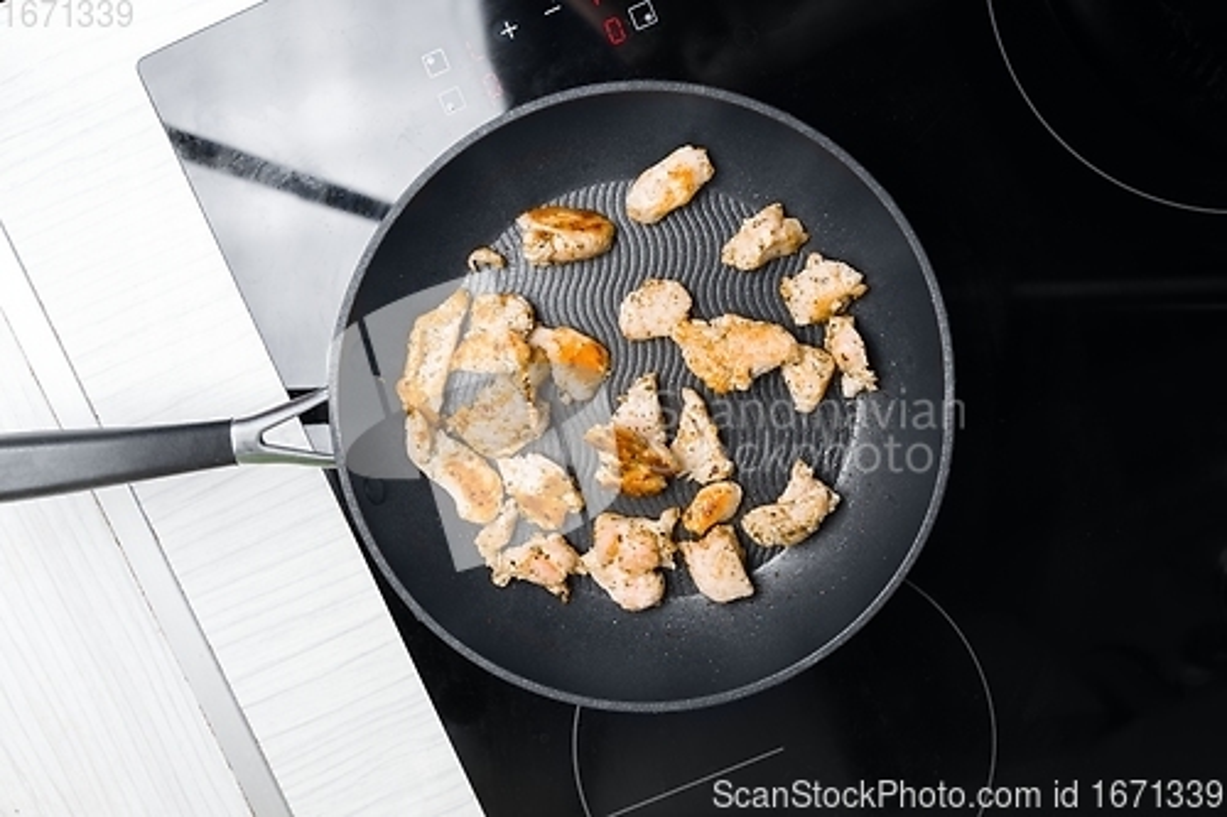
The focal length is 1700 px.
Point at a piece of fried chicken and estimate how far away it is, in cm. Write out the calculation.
Position in the image: (433, 356)
Edges: (413, 410), (452, 293)
Apparent size = sqrt((452 - 413)**2 + (410 - 293)**2) = 123 px
True size ~ 5.7 cm
Distance = focal length * true size / apparent size = 1700 * 5.7 / 123 = 78.8 cm
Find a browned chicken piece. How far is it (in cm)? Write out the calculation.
Position in the image: (732, 349)
Edges: (683, 349), (796, 349)
Apparent size = 796 - 683 = 113 px
True size ~ 5.1 cm
Distance = focal length * true size / apparent size = 1700 * 5.1 / 113 = 76.7 cm
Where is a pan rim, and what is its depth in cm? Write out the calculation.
Position in the image: (943, 354)
Edges: (398, 197), (904, 580)
Apparent size = sqrt((904 - 398)**2 + (580 - 197)**2) = 635 px
True size ~ 27.5 cm
Distance = focal length * true size / apparent size = 1700 * 27.5 / 635 = 73.6 cm
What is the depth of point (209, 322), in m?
0.786
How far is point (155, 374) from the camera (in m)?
0.789
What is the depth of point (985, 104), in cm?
76.6
